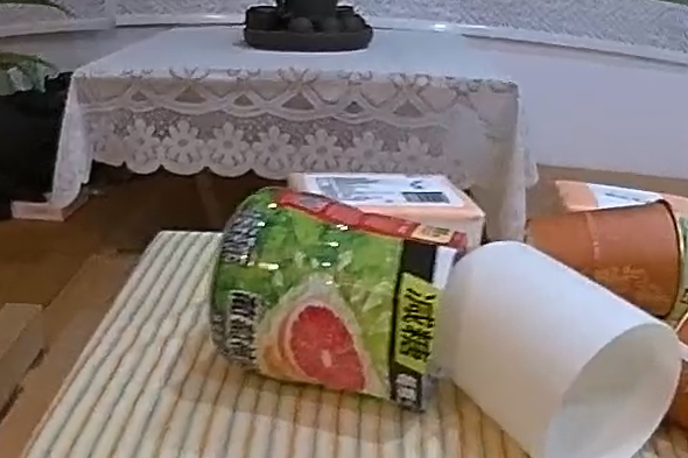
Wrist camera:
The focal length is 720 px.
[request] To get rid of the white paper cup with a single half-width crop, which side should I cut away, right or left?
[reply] right
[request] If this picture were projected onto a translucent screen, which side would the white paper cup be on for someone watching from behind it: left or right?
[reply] left
